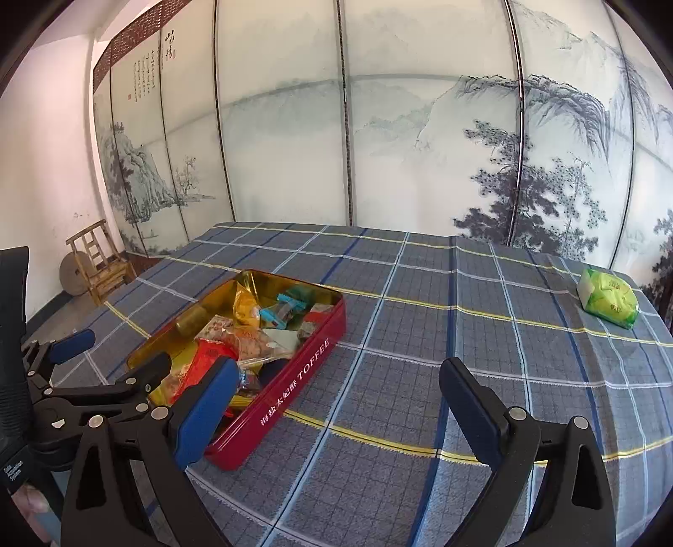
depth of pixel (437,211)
Around 27.2 inches.

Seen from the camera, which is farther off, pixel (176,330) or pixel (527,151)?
Pixel (527,151).

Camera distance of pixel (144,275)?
Around 20.2 inches.

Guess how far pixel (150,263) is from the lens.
Around 58.9 inches.

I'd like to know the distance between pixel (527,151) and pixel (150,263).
Around 83.4 inches.

